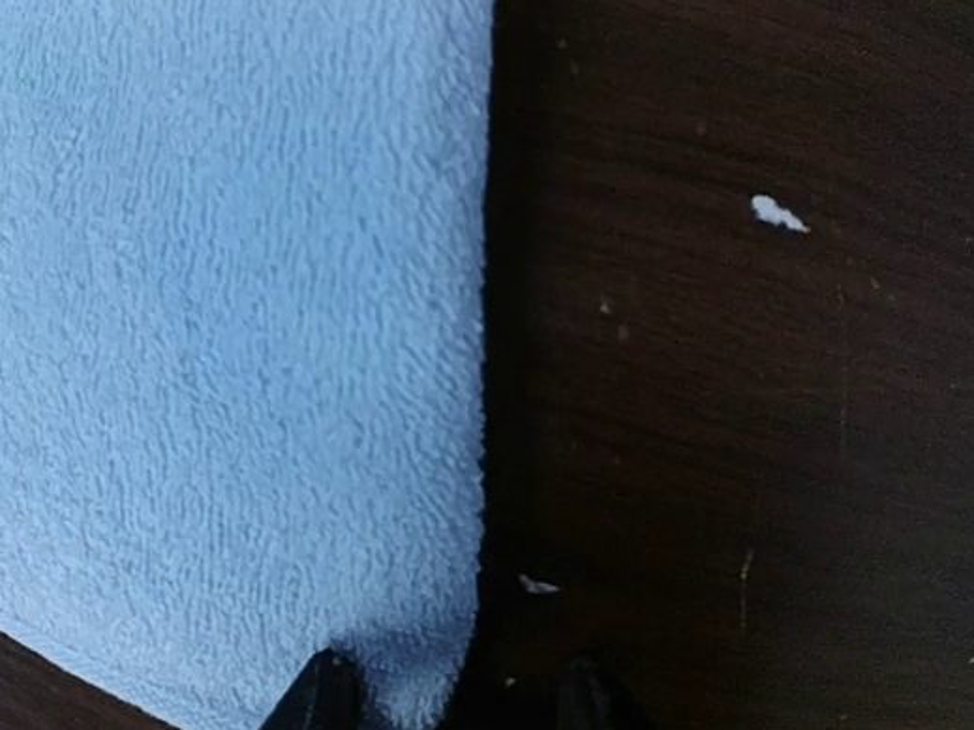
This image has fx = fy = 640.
To line up on the towel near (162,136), the camera view shows the gripper should go up.
Relative to the jaws, the side-to-side position of the towel is 43 mm to the left.
Depth-wise, along the approach, the towel lies in front of the fingers by 27 mm.
